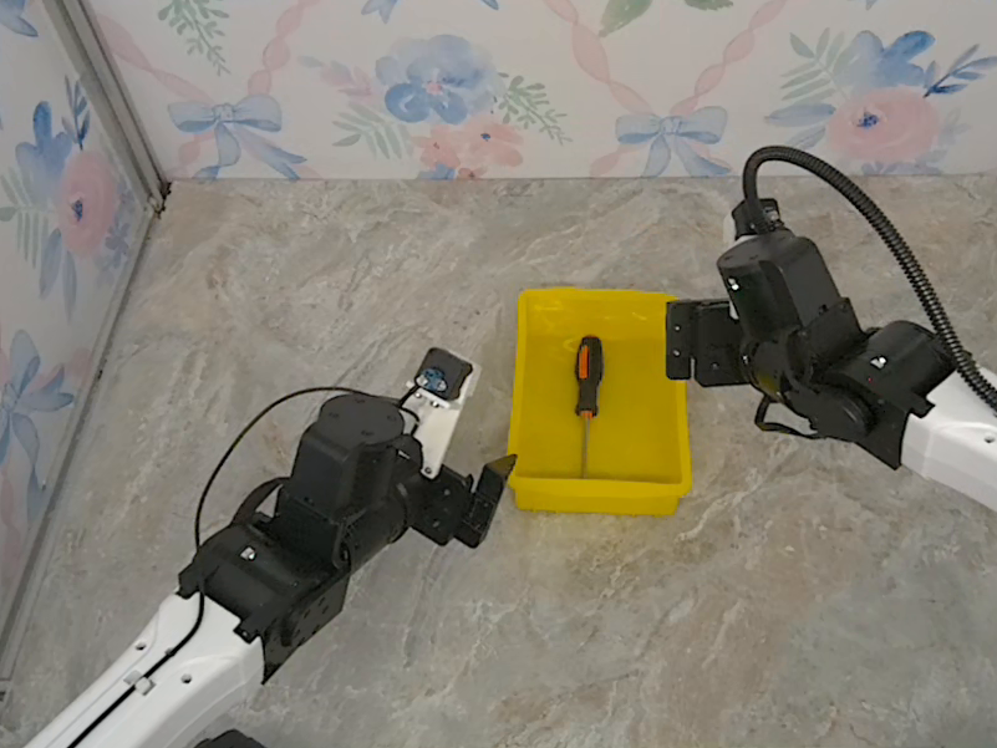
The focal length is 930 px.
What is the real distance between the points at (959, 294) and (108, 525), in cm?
98.1
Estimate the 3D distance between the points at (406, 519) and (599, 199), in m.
0.630
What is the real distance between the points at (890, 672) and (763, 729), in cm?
13.2
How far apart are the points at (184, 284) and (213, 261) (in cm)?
4.4
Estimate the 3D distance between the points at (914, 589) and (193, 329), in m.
0.825
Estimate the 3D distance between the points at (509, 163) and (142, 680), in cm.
84.3
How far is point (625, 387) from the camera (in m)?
1.019
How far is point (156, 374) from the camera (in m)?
1.043
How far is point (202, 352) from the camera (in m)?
1.063
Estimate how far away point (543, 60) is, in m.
1.115
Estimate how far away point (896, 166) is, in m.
1.247
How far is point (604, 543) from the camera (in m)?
0.920
